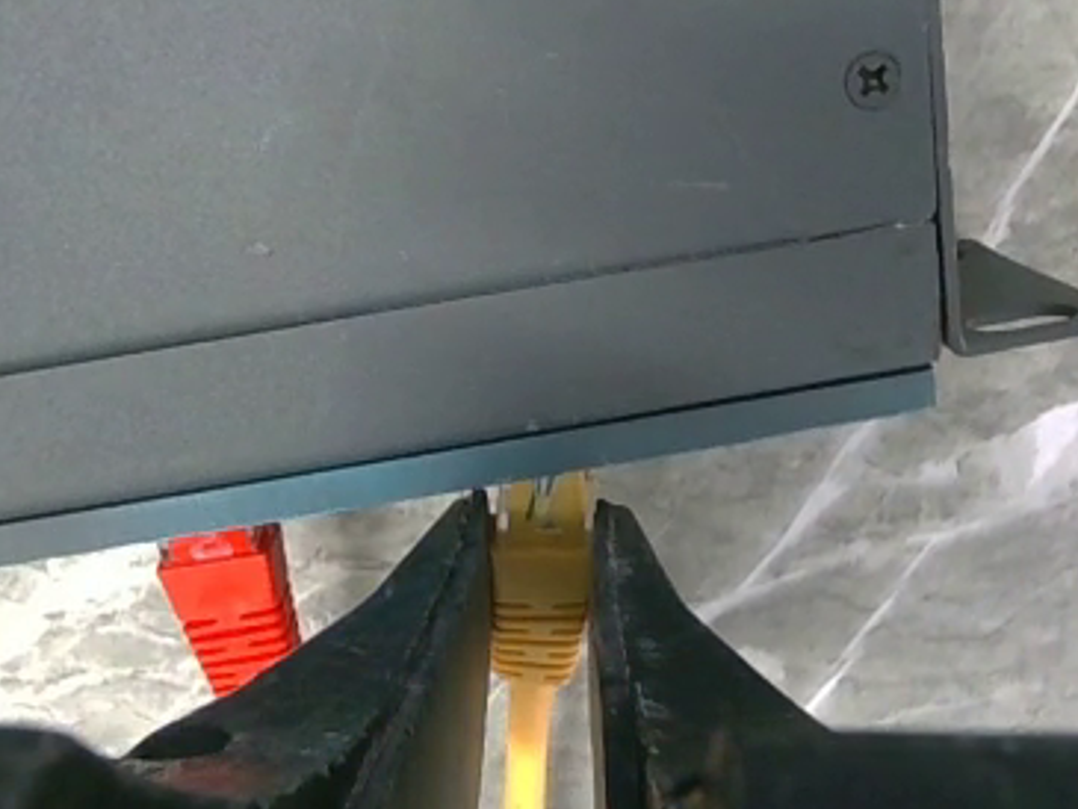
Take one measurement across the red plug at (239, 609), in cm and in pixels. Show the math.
Actual size ≈ 1.3 cm
Edges: (182, 620), (290, 600)
Size in pixels = √((290 − 182)² + (620 − 600)²) = 110 px
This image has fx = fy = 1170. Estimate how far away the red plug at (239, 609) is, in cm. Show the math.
Distance = focal length × actual size / size in pixels = 1170 × 1.3 / 110 = 13.8 cm
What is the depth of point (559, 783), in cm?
18.4
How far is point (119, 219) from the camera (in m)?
0.110
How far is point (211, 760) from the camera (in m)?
0.068
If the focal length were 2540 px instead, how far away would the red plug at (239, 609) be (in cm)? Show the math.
Distance = focal length × actual size / size in pixels = 2540 × 1.3 / 110 = 30.0 cm
